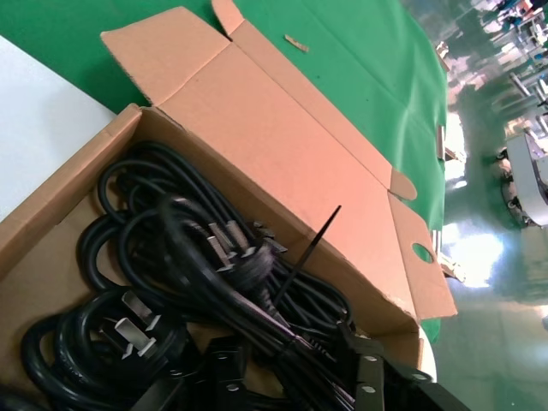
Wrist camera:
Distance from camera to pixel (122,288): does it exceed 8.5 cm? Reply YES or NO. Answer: YES
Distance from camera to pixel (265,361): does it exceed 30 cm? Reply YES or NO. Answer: NO
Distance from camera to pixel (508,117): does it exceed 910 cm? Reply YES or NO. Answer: NO
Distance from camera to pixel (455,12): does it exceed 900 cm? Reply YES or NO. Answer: NO
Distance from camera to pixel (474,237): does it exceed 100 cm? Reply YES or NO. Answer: YES
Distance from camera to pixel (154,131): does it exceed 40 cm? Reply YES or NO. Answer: NO
